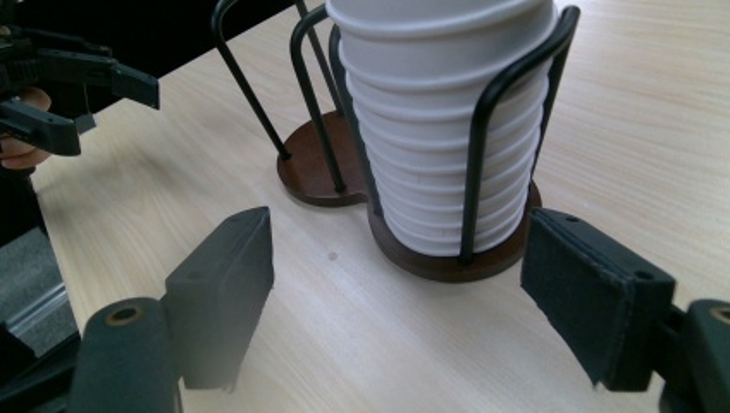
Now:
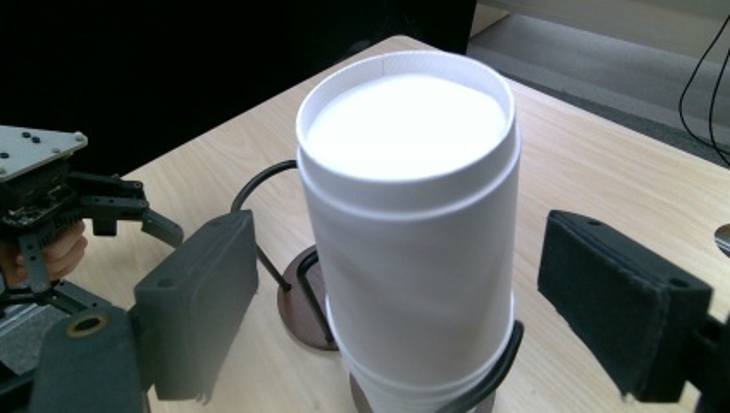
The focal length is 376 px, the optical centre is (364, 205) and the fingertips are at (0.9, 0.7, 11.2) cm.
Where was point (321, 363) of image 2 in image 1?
[333, 220]
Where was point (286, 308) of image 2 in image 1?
[288, 173]
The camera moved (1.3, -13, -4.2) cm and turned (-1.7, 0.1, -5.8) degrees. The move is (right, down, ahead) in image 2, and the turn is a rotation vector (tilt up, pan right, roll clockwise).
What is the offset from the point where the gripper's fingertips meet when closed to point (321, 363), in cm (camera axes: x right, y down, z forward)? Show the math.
Same point in image 1: (333, 220)
Lens distortion: small
With the camera's turn undone = (333, 220) rotated by (1.7, -0.1, 5.8) degrees = (332, 206)
Parallax in y = 206 - 363 = -157 px
Pixels from centre = 206 - 205 = 1 px
Depth = (focal length × move down - pixels from centre × move ahead) / parallax = (376 × (-13) - 1 × (-4.2)) / (-157) = (-4888 - (-4.2)) / (-157) = -4883.8 / (-157) = 31.1 cm
Right of the camera = (x - centre x) × depth / focal length = (321 - 364) × 31.1 / 376 = -3.6 cm
Down from the camera = (y - centre y) × depth / focal length = (363 - 205) × 31.1 / 376 = 13.1 cm
Offset = (right, down, depth) - fingertips = (-3.6, 13.1, 31.1) - (0.9, 0.7, 11.2) = (-4.5, 12.4, 19.9) cm
Would closing now pinch that exact spot? no
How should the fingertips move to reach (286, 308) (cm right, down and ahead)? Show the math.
Same point in image 1: (288, 173)
Lens distortion: small
With the camera's turn undone = (288, 173) rotated by (1.7, -0.1, 5.8) degrees = (291, 154)
Parallax in y = 154 - 308 = -154 px
Pixels from centre = 154 - 205 = -51 px
Depth = (focal length × move down - pixels from centre × move ahead) / parallax = (376 × (-13) - (-51) × (-4.2)) / (-154) = (-4888 - 214.2) / (-154) = -5102.2 / (-154) = 33.1 cm
Right of the camera = (x - centre x) × depth / focal length = (286 - 364) × 33.1 / 376 = -6.9 cm
Down from the camera = (y - centre y) × depth / focal length = (308 - 205) × 33.1 / 376 = 9.1 cm
Offset = (right, down, depth) - fingertips = (-6.9, 9.1, 33.1) - (0.9, 0.7, 11.2) = (-7.8, 8.4, 21.9) cm
Would closing now pinch that exact spot? no
